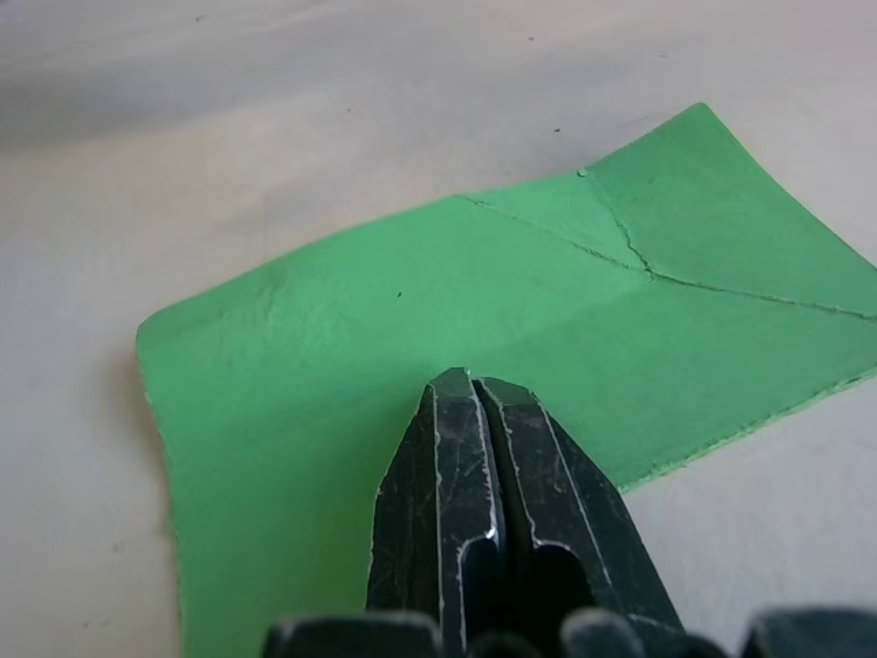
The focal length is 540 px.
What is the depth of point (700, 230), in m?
0.125
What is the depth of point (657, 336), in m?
0.110
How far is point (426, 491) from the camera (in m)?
0.064
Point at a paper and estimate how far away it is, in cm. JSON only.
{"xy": [652, 287], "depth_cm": 11.7}
